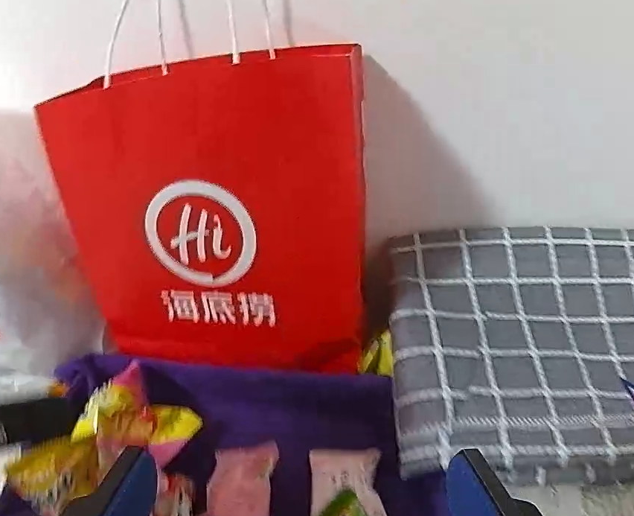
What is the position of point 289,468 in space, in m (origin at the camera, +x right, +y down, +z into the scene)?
(-0.020, 0.155, 0.314)

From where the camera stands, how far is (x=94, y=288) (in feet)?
1.192

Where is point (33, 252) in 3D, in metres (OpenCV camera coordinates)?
(-0.250, -0.014, 0.352)

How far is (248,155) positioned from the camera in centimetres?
29.0

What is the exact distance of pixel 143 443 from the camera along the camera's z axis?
305mm

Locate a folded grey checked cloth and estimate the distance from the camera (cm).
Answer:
(561, 339), 34.2 cm

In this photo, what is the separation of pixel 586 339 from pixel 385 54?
0.954ft

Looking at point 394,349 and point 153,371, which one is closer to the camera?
point 394,349

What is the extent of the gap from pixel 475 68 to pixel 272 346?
0.948 ft

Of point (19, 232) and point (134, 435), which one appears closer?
point (134, 435)

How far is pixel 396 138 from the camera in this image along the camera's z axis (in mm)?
389

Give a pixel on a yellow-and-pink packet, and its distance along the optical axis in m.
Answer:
[114, 421], 0.293 m

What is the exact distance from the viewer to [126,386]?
12.63 inches

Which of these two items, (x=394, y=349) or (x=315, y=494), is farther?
(x=394, y=349)

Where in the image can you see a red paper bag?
(219, 213)

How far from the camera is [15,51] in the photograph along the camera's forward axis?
35.2cm

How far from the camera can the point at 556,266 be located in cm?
38.7

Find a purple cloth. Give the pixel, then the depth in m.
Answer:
[293, 406], 0.358 m

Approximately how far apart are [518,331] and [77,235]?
1.202ft

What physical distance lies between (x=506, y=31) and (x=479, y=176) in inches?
5.35

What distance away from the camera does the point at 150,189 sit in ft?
1.009
